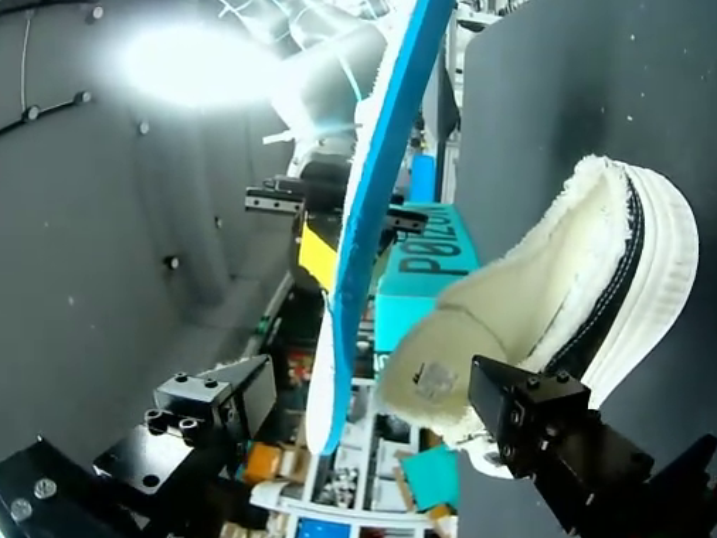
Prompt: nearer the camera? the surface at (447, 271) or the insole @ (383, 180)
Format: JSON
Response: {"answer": "insole @ (383, 180)"}

